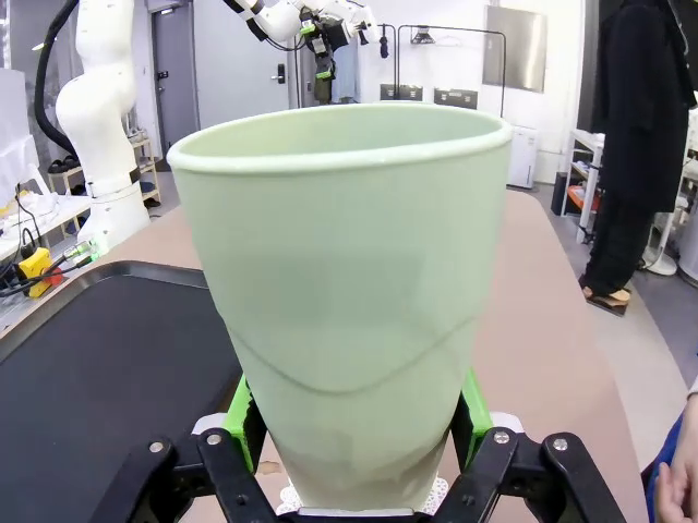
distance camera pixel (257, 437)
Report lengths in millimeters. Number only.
115
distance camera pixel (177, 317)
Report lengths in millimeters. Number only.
337
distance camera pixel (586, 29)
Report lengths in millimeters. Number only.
2770
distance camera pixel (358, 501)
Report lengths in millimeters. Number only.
111
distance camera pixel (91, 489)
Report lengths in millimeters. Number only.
178
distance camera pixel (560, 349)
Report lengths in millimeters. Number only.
296
